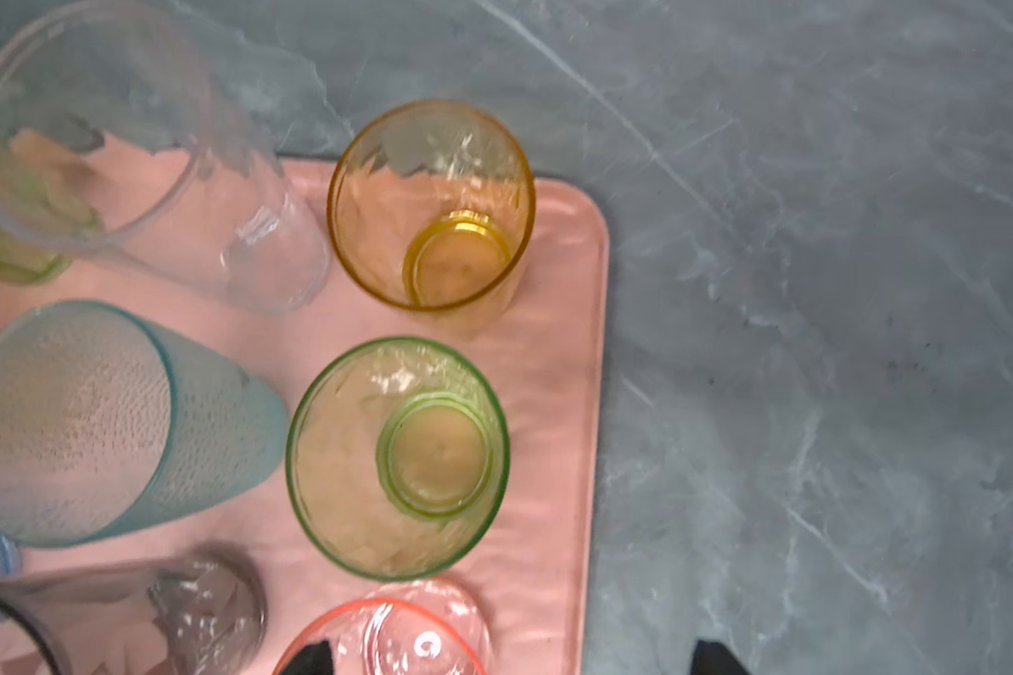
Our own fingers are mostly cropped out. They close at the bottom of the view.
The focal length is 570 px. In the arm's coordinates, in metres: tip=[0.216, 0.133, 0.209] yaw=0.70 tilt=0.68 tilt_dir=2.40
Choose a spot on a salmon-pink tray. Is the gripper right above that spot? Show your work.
Salmon-pink tray: pixel (523, 573)
Where the gripper would land: (539, 536)
Offset right in the picture ≈ -0.008 m
Offset up in the picture ≈ -0.017 m
Picture right, in the arm's axes = (cos(yaw), sin(yaw)) = (cos(0.70), sin(0.70)) = (0.765, 0.644)
Picture up, in the arm's axes = (-sin(yaw), cos(yaw)) = (-0.644, 0.765)
Move = offset right × picture right + offset up × picture up = -0.008 × (0.765, 0.644) + (-0.017) × (-0.644, 0.765) = (0.005, -0.018) m
Target = tip + move = (0.216, 0.133) + (0.005, -0.018) = (0.221, 0.115) m
Distance to move = √(0.005² + (-0.018)²) = 0.019 m
Lined up (within 0.02 m)? 0.019 < 0.02, so yes
